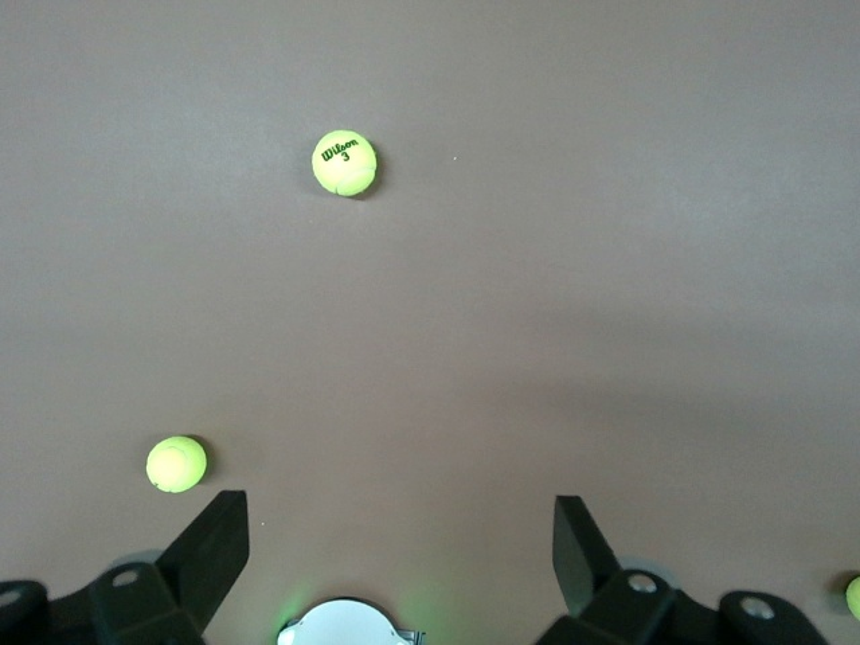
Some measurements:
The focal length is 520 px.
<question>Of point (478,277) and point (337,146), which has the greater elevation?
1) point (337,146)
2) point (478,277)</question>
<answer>1</answer>
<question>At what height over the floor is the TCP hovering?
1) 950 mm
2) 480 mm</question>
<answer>2</answer>
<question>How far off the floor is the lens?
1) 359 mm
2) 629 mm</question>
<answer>2</answer>
